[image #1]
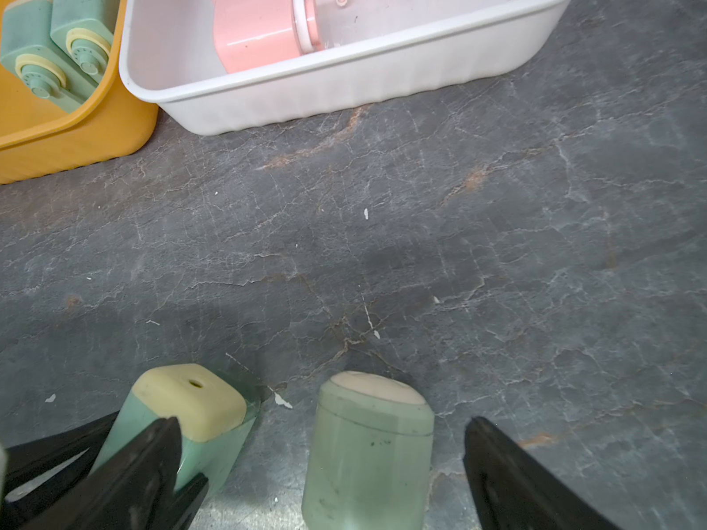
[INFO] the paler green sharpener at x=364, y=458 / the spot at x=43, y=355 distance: 32.5 centimeters
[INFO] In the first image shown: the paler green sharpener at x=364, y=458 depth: 12.3 centimeters
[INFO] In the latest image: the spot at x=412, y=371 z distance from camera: 21.3 centimeters
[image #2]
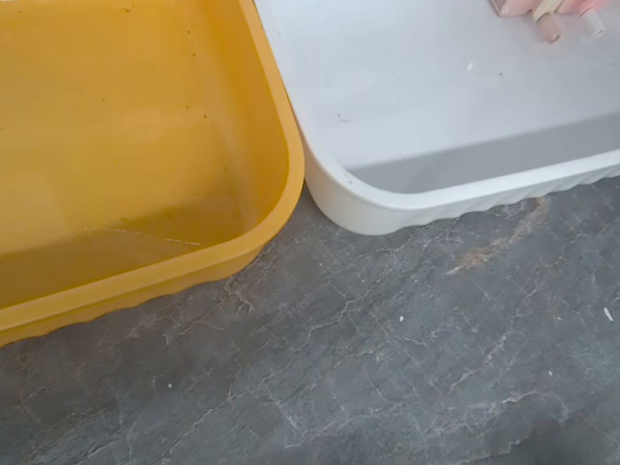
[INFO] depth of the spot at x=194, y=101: 32.8 centimeters
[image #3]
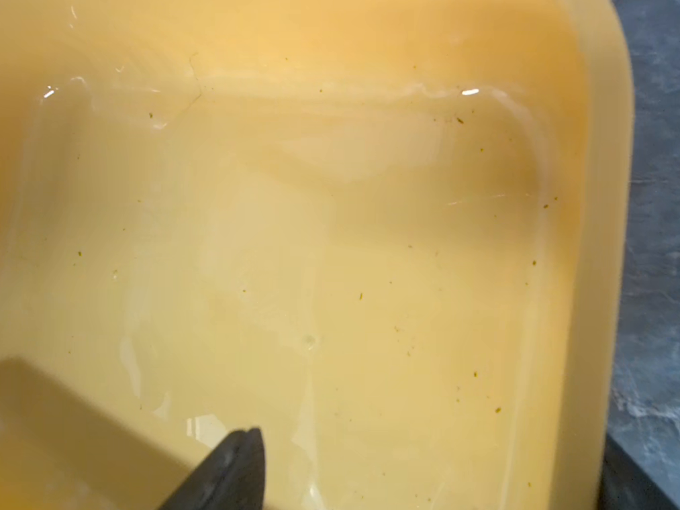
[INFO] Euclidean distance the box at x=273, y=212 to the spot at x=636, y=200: 14.4 centimeters
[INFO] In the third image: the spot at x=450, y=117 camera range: 16.0 centimeters
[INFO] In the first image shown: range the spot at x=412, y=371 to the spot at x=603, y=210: 16.7 centimeters
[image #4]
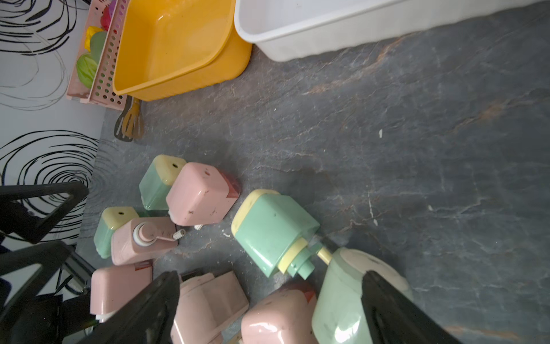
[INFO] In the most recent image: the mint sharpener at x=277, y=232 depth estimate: 17.1 centimeters
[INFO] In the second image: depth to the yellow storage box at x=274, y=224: 22.9 centimeters
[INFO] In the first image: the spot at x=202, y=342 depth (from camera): 23.5 centimeters
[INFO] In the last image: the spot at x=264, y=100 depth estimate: 29.8 centimeters
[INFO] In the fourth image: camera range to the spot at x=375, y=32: 19.6 centimeters
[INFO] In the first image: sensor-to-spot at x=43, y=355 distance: 25.0 centimeters
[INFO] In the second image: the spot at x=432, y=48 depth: 38.3 centimeters
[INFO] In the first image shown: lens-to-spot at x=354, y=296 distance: 23.0 centimeters
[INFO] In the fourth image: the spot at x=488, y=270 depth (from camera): 15.7 centimeters
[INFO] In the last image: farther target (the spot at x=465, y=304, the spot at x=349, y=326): the spot at x=465, y=304
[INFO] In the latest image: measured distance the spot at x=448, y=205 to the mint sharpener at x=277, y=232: 15.8 centimeters
